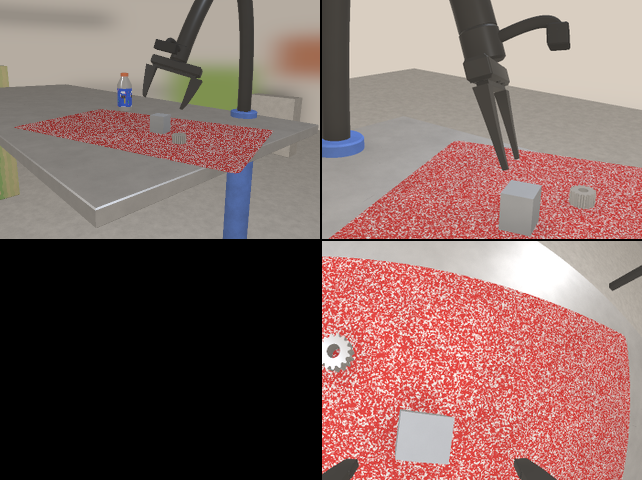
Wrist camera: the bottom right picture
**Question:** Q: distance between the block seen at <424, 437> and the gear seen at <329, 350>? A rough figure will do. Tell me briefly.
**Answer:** Straight line: 120 millimetres.

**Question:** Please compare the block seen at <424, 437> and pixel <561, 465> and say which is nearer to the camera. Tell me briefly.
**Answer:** The block seen at <424, 437>, by the look of it.

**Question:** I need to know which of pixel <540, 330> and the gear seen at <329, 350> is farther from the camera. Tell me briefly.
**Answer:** It's pixel <540, 330>.

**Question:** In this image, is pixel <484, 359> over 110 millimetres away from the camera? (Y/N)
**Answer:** Y.

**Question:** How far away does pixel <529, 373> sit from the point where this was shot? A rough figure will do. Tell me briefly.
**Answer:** 253 millimetres or so.

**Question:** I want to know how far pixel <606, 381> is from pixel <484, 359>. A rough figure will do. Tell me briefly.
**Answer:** Looks like 226 millimetres.

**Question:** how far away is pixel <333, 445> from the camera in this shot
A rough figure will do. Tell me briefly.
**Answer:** 154 millimetres, roughly.

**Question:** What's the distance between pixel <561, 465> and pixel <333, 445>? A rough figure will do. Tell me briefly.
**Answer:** About 273 millimetres, straight-line.

